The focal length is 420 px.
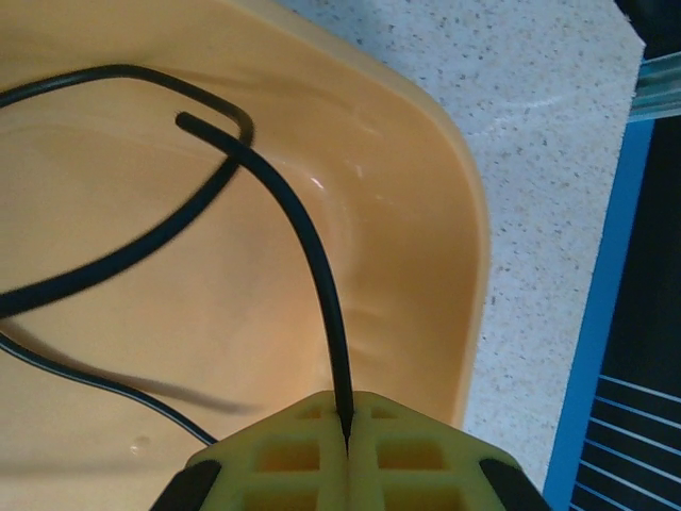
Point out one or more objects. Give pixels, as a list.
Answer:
- black cable (325,287)

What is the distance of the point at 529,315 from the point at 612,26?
21.3 cm

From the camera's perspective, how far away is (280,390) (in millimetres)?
166

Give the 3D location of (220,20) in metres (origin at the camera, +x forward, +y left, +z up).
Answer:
(0.084, 0.025, 0.049)

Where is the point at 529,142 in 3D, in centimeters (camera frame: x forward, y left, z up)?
(24.8, -11.2, 7.0)

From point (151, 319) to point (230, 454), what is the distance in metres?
0.084

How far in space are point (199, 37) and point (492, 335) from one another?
0.217 metres

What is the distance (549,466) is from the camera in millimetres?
320

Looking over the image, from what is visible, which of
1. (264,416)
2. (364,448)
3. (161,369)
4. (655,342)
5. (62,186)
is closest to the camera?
(364,448)

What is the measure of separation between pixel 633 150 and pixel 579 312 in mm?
166

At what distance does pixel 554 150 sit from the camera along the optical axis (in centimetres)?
26.4

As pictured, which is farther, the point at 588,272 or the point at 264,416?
the point at 588,272

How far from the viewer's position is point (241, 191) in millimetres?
148

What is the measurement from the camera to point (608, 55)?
29.0 centimetres

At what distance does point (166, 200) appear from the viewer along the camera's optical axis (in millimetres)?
134

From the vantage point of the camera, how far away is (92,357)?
0.127 m

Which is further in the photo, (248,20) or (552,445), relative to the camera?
(552,445)

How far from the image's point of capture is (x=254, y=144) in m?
0.143
